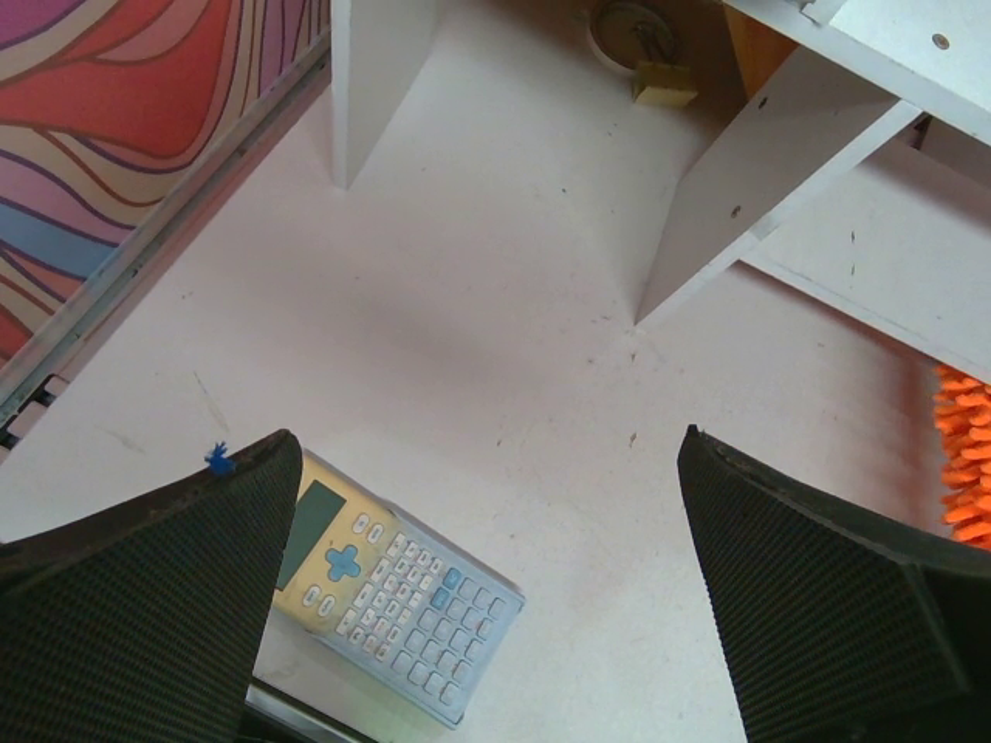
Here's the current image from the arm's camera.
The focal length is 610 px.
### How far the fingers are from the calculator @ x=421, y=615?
0.23 metres

